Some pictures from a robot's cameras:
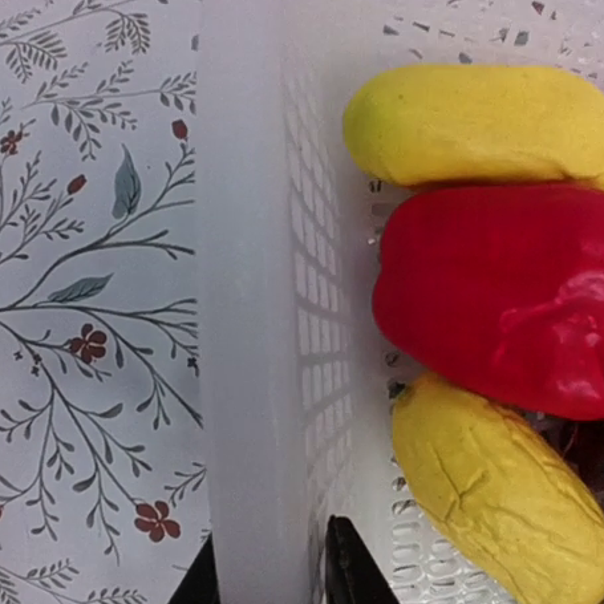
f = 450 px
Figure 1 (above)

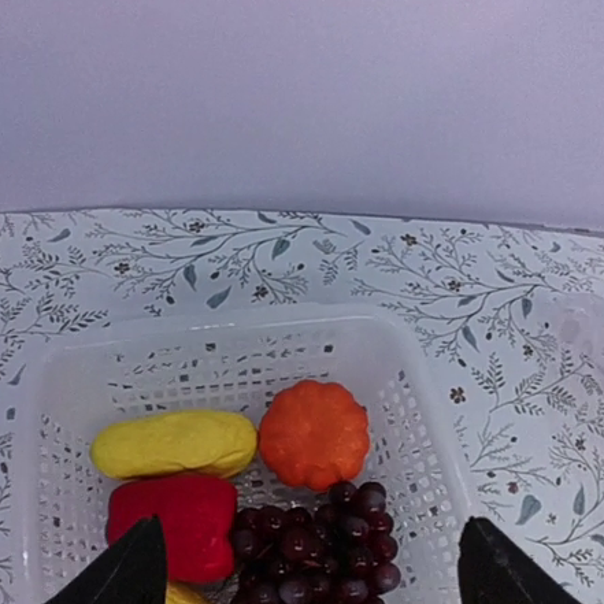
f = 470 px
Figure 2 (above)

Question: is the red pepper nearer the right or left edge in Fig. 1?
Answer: Right.

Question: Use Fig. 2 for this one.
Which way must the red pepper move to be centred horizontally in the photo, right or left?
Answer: Right.

